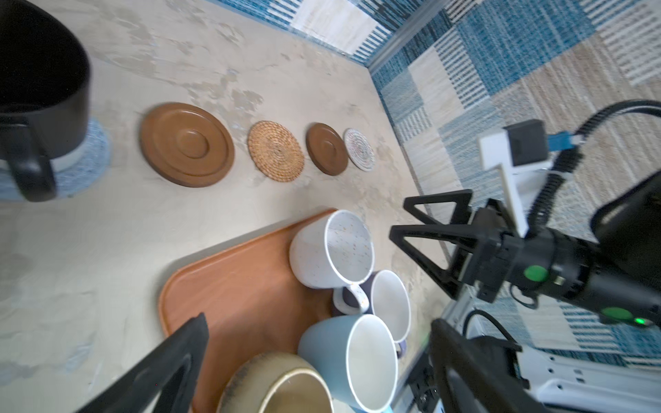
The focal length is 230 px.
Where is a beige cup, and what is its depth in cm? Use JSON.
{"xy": [276, 383], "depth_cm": 19.1}
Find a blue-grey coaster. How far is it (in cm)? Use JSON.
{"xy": [83, 172], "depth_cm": 22.5}
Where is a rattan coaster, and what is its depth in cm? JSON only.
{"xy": [276, 154], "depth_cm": 39.1}
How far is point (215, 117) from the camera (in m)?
0.332
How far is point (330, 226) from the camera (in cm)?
35.5
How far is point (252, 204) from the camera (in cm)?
33.7
